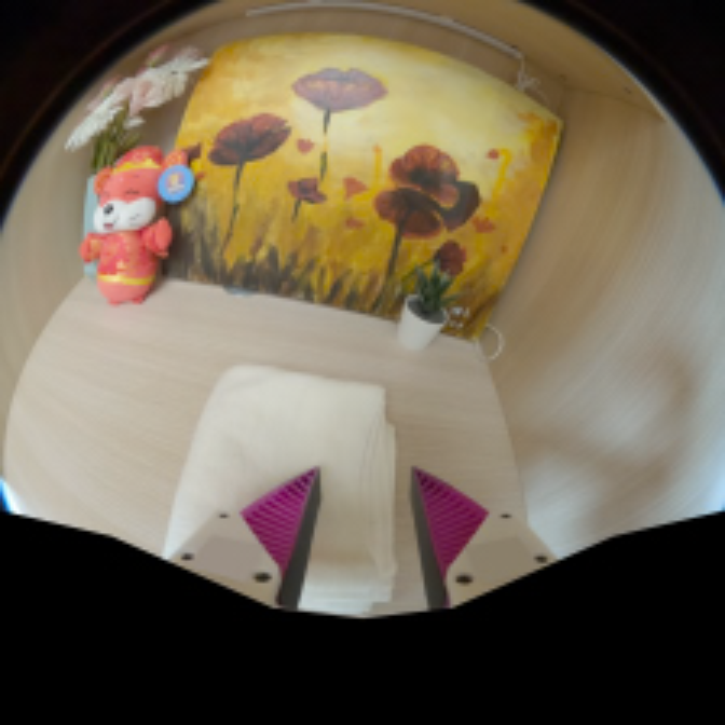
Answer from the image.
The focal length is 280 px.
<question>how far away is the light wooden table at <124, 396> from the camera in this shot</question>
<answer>21.4 centimetres</answer>
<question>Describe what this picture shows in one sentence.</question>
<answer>A gripper with two magenta-ridged fingers is over a folded white cloth on a light wooden surface, with a red plush toy, flowers, a small potted plant and a poppy painting behind it.</answer>
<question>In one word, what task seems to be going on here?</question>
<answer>Folding</answer>
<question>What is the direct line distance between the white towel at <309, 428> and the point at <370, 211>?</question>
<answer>25.2 centimetres</answer>
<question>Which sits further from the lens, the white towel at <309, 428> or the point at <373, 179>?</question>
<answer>the point at <373, 179></answer>
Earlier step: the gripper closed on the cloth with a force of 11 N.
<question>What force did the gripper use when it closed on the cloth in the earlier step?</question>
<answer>The gripper used a force of 11 N.</answer>
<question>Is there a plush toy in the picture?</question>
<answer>Yes, there is a plush toy on the left side.</answer>
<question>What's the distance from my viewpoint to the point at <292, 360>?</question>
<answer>30.9 centimetres</answer>
